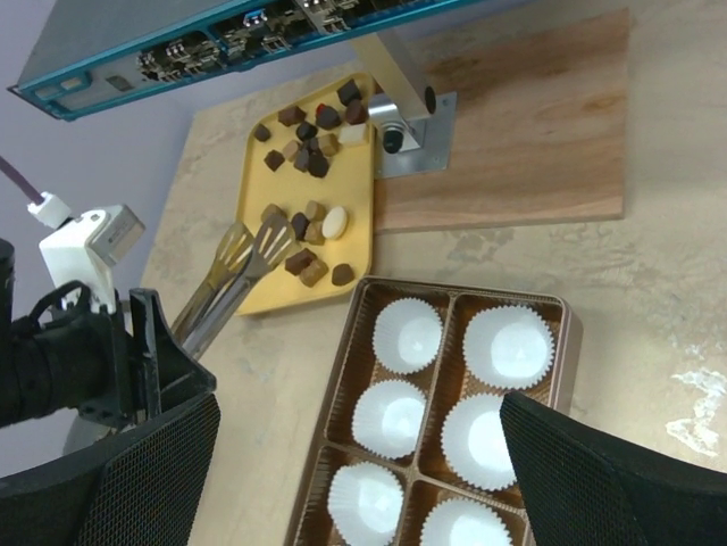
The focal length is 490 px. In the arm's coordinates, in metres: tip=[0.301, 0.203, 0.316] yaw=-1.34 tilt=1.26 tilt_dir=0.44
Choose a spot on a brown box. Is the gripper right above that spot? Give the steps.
Brown box: pixel (431, 482)
Where the gripper would land: (581, 474)
Error right in the image: about -0.104 m
Error up in the image: about -0.003 m
Image right, in the arm's axes = (cos(yaw), sin(yaw)) = (cos(-1.34), sin(-1.34)) = (0.229, -0.973)
Image up, in the arm's axes = (-sin(yaw), cos(yaw)) = (0.973, 0.229)
Move = error right * image right + error up * image up = -0.104 * (0.229, -0.973) + (-0.003) * (0.973, 0.229) = (-0.027, 0.101) m
Goal = tip + move = (0.301, 0.203) + (-0.027, 0.101) = (0.274, 0.304) m
Distance to move = sqrt((-0.027)^2 + 0.101^2) = 0.105 m
Lined up (within 0.02 m)? 0.105 >= 0.02, so no
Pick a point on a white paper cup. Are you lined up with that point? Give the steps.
White paper cup: pixel (364, 489)
Where the gripper would land: (581, 474)
Error right in the image: about -0.183 m
Error up in the image: about -0.003 m
Image right, in the arm's axes = (cos(yaw), sin(yaw)) = (cos(-1.34), sin(-1.34)) = (0.229, -0.973)
Image up, in the arm's axes = (-sin(yaw), cos(yaw)) = (0.973, 0.229)
Move = error right * image right + error up * image up = -0.183 * (0.229, -0.973) + (-0.003) * (0.973, 0.229) = (-0.045, 0.177) m
Goal = tip + move = (0.301, 0.203) + (-0.045, 0.177) = (0.256, 0.380) m
Distance to move = sqrt((-0.045)^2 + 0.177^2) = 0.183 m
Lined up (within 0.02 m)? 0.183 >= 0.02, so no
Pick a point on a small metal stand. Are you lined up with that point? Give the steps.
Small metal stand: pixel (410, 114)
Where the gripper would land: (581, 474)
Error right in the image: about -0.080 m
Error up in the image: about 0.340 m
Image right, in the arm's axes = (cos(yaw), sin(yaw)) = (cos(-1.34), sin(-1.34)) = (0.229, -0.973)
Image up, in the arm's axes = (-sin(yaw), cos(yaw)) = (0.973, 0.229)
Move = error right * image right + error up * image up = -0.080 * (0.229, -0.973) + 0.340 * (0.973, 0.229) = (0.312, 0.156) m
Goal = tip + move = (0.301, 0.203) + (0.312, 0.156) = (0.613, 0.359) m
Distance to move = sqrt(0.312^2 + 0.156^2) = 0.349 m
Lined up (within 0.02 m)? 0.349 >= 0.02, so no
